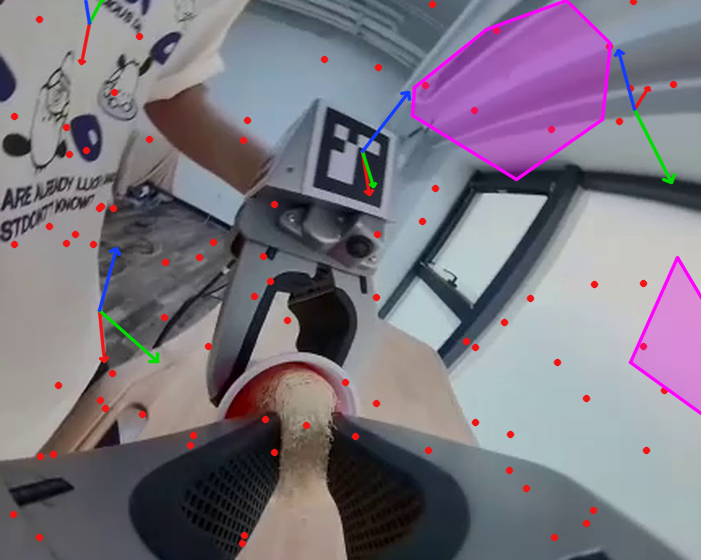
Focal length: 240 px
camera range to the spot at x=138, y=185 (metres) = 1.73
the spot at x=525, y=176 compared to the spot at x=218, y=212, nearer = spot at x=525, y=176
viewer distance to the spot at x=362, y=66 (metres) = 2.24
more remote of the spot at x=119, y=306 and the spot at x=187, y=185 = spot at x=187, y=185
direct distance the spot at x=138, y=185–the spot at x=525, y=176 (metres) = 3.06
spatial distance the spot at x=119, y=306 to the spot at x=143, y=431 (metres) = 1.18
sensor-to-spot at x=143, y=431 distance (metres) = 0.18
